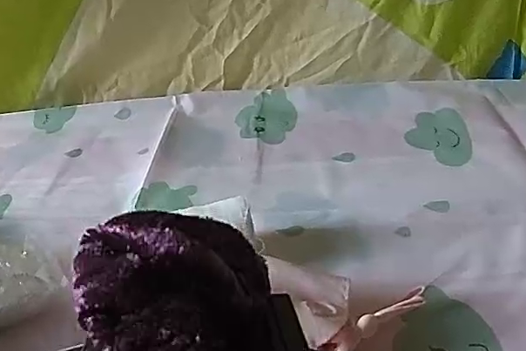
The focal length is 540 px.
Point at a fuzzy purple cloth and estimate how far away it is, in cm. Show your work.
Position in the image: (172, 293)
Endpoints: (90, 341), (270, 341)
Apparent size = 270 - 90 = 180 px
Real size ~ 3.3 cm
Depth = focal length * real size / apparent size = 540 * 3.3 / 180 = 9.9 cm
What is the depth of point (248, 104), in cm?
39.9
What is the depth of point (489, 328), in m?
0.187
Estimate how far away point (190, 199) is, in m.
0.305
